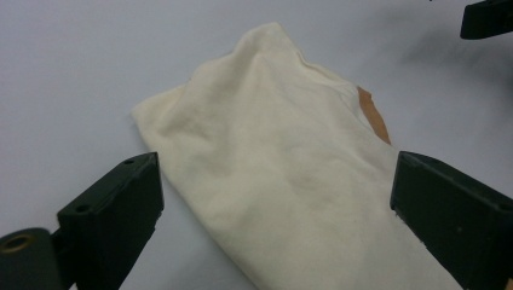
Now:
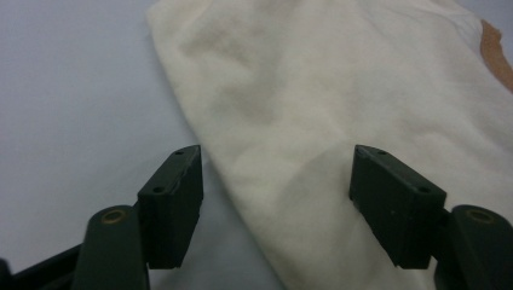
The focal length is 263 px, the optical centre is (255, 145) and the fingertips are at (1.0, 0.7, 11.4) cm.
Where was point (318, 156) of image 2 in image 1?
[264, 189]
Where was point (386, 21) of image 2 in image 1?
[296, 95]
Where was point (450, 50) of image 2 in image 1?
[337, 110]
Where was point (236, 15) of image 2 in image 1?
[196, 107]
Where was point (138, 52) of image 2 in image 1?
[127, 137]
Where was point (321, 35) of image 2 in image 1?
[256, 109]
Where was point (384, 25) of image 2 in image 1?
[295, 97]
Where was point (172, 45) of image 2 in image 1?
[153, 130]
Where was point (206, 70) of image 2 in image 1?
[180, 145]
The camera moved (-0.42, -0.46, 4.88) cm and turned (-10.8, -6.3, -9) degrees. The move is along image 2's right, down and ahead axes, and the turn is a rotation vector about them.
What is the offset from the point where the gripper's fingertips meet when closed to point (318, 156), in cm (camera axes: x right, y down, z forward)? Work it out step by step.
Same point in image 1: (264, 189)
Lens distortion: small
Without the rotation = (264, 189) rotated by (10.8, 6.3, 9) degrees = (290, 142)
Disparity in x = 290 − 318 = -28 px
Pixels from centre = 290 − 255 = 35 px
Depth = (focal length × move right − pixels from centre × move ahead) ÷ disparity = (263 × (-0.42) − 35 × 4.88) ÷ (-28) = (-110.46 − 170.8) ÷ (-28) = -281.26 ÷ (-28) = 10.0 cm
Right of the camera = (x − centre x) × depth ÷ focal length = (318 − 255) × 10.0 ÷ 263 = 2.4 cm
Down from the camera = (y − centre y) × depth ÷ focal length = (156 − 145) × 10.0 ÷ 263 = 0.4 cm
From the fingertips = (right, down, depth) − fingertips = (2.4, 0.4, 10.0) − (1.0, 0.7, 11.4) = (1.4, -0.3, -1.4) cm
Between the fingers? yes
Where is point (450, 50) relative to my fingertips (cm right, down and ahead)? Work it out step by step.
Same point in image 1: (337, 110)
Lens distortion: small
Without the rotation = (337, 110) rotated by (10.8, 6.3, 9) degrees = (383, 72)
Disparity in x = 383 − 450 = -67 px
Pixels from centre = 383 − 255 = 128 px
Depth = (focal length × move right − pixels from centre × move ahead) ÷ disparity = (263 × (-0.42) − 128 × 4.88) ÷ (-67) = (-110.46 − 624.64) ÷ (-67) = -735.1 ÷ (-67) = 11.0 cm
Right of the camera = (x − centre x) × depth ÷ focal length = (450 − 255) × 11.0 ÷ 263 = 8.2 cm
Down from the camera = (y − centre y) × depth ÷ focal length = (50 − 145) × 11.0 ÷ 263 = -4.0 cm
From the fingertips = (right, down, depth) − fingertips = (8.2, -4.0, 11.0) − (1.0, 0.7, 11.4) = (7.2, -4.7, -0.4) cm
Between the fingers? no
